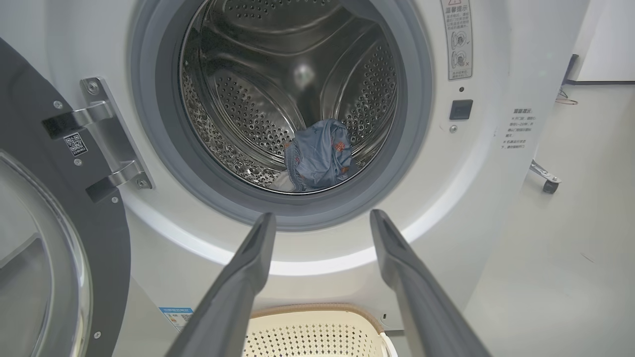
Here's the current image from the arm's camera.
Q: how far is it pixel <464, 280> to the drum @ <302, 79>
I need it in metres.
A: About 0.545 m
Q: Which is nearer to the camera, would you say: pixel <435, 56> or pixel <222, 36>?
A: Pixel <435, 56>
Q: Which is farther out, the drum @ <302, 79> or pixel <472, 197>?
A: The drum @ <302, 79>
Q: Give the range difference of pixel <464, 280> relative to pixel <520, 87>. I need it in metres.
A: About 0.169 m
